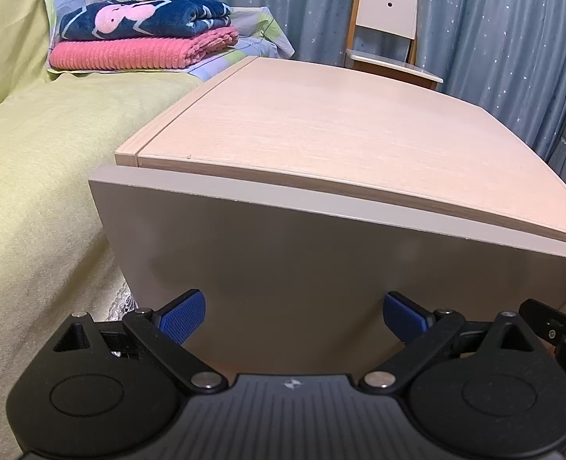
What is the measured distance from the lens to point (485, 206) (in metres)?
0.139

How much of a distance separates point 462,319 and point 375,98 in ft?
0.810

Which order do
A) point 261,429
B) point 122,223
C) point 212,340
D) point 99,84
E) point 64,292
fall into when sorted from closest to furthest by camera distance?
point 261,429 → point 122,223 → point 212,340 → point 64,292 → point 99,84

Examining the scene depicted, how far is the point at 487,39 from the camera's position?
3.497 ft

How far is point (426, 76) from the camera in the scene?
96.8 centimetres

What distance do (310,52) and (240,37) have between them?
1.223 feet

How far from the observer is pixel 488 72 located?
3.842 ft

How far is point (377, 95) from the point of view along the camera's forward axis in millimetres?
280

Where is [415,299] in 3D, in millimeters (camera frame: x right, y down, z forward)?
(66, 35, 135)

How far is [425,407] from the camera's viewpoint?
0.049 meters

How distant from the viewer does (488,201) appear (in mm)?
145

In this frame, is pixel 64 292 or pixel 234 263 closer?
pixel 234 263

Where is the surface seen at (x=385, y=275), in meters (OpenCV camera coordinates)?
(0.046, 0.021, 0.128)

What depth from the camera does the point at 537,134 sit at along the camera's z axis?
128.1cm

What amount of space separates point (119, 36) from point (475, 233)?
2.757 feet

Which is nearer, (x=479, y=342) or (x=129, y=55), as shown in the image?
(x=479, y=342)

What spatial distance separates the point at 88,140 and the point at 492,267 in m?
0.419
